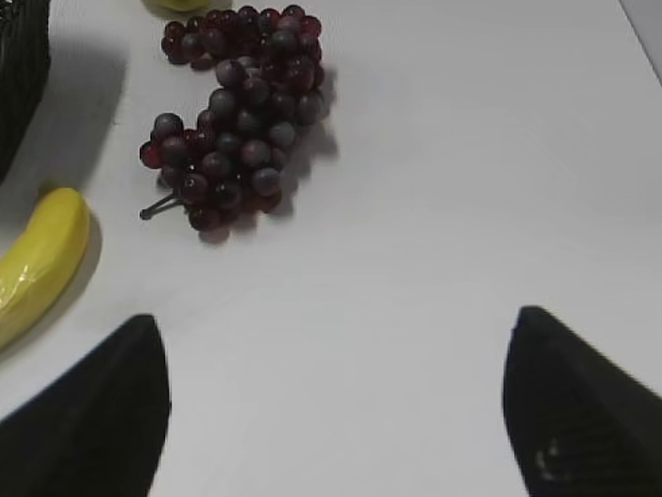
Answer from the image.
Going straight from the banana @ (x=2, y=294) to the point at (x=553, y=50) covers 40.1 centimetres.
Between the point at (x=314, y=194) and the banana @ (x=2, y=294), the more distant from the lens is the point at (x=314, y=194).
The point at (x=46, y=394) lies at roughly 9.3 centimetres from the camera.
The distance from the camera to the point at (x=26, y=126) is 44.0 centimetres.
